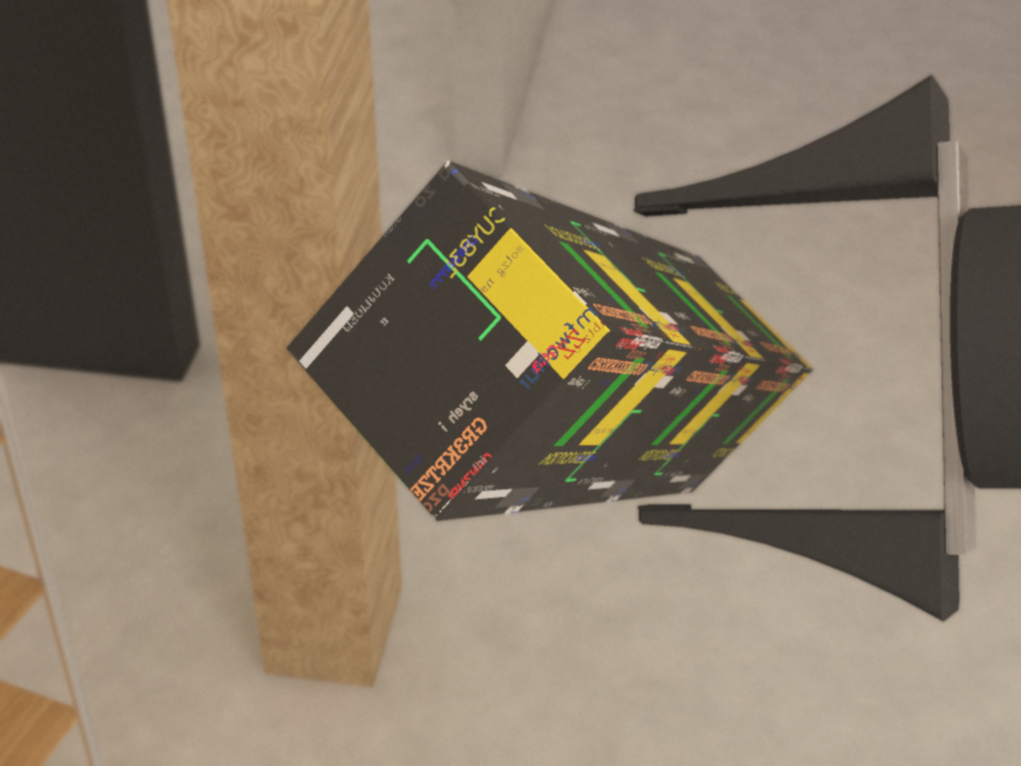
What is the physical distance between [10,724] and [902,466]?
1193 mm

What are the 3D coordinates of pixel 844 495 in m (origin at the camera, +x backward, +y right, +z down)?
(-2.004, 0.425, 0.143)

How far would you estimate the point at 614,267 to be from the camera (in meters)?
0.44

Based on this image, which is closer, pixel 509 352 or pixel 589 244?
pixel 509 352

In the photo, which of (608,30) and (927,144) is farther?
(608,30)

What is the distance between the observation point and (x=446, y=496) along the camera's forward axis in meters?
0.39

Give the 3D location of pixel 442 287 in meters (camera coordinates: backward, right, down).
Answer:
(-0.389, -0.017, -0.024)

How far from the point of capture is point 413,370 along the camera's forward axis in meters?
0.39

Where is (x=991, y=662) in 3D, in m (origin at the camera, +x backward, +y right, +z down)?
(-1.792, 0.548, 0.319)

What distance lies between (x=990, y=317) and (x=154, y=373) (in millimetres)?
1859

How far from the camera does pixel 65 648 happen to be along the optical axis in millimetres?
1276

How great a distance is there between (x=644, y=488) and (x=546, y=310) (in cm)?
16.3

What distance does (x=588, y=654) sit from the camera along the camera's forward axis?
5.901 feet

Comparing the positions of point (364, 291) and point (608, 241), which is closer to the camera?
point (364, 291)

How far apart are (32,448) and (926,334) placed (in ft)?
4.11

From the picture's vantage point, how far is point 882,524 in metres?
0.44

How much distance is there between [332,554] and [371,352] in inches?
49.36

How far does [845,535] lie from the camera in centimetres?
44.5

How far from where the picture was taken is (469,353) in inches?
15.17

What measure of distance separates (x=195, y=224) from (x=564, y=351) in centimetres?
217.0

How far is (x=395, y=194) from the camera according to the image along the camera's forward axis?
8.335 feet

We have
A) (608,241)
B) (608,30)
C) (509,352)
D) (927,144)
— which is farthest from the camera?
(608,30)

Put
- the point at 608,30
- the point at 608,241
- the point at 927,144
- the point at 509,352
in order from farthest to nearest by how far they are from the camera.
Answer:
1. the point at 608,30
2. the point at 608,241
3. the point at 927,144
4. the point at 509,352
